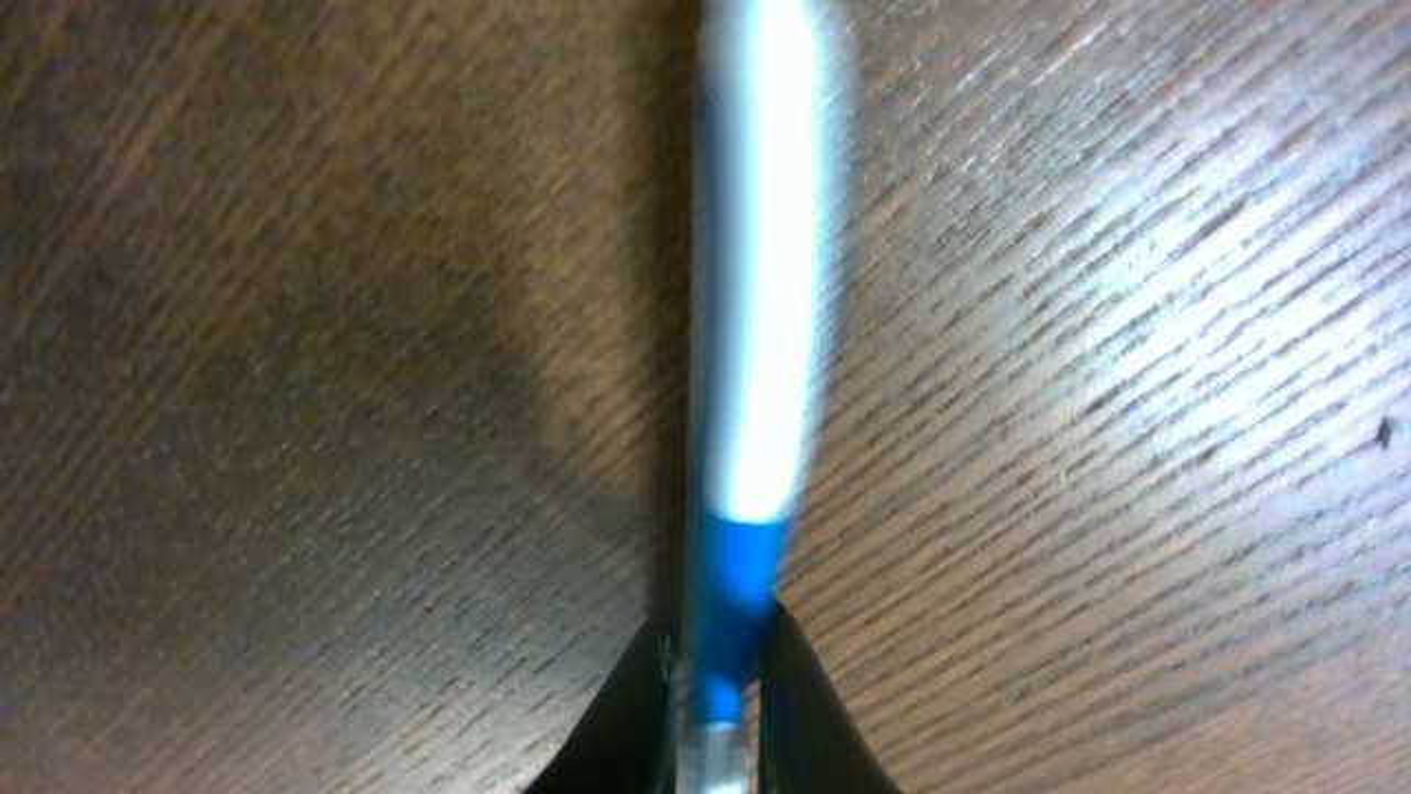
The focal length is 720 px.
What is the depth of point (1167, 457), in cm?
8.4
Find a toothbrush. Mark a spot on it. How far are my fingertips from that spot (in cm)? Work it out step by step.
Where the fingertips would meet: at (697, 657), depth ≈ 9.5 cm
Toothbrush: at (772, 113), depth ≈ 6.3 cm
Forward = object depth - fingertip depth = 6.3 - 9.5 = -3.2 cm
Right of the fingertips ≈ 0.7 cm
Down from the fingertips ≈ -5.9 cm
Distance = sqrt(forward^2 + right^2 + down^2) = sqrt((-3.2)^2 + 0.7^2 + (-5.9)^2) = 6.7 cm
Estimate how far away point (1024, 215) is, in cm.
7.1
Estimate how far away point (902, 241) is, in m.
0.07
